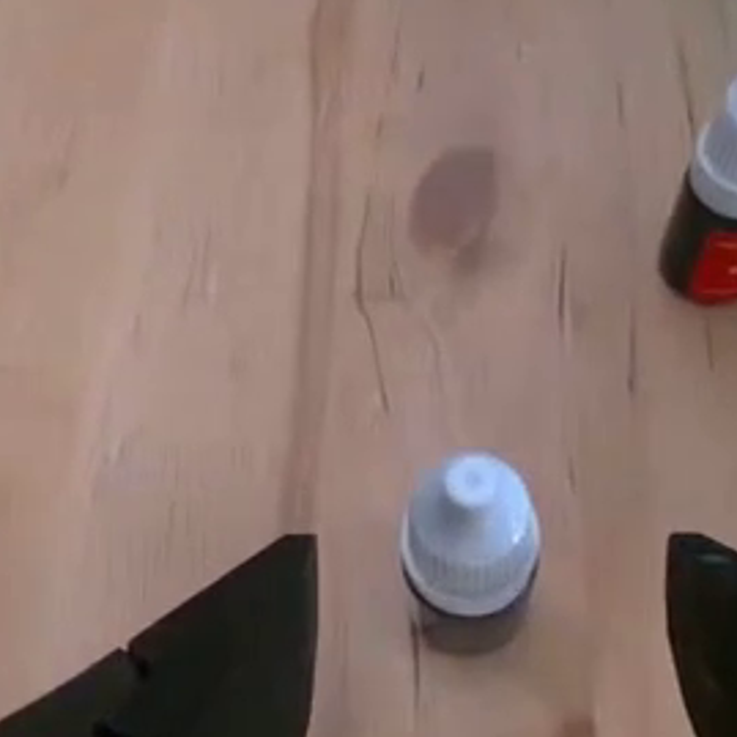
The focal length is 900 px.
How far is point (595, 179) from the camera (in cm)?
17.9
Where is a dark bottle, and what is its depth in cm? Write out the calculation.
Location: (469, 549)
Edges: (401, 553), (535, 553)
Size in the image = 535 - 401 = 134 px
Physical size ~ 1.7 cm
Distance = focal length * physical size / size in the image = 900 * 1.7 / 134 = 11.4 cm
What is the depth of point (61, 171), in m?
0.186
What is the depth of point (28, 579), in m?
0.147
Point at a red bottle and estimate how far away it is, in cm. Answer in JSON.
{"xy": [735, 187], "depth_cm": 14.0}
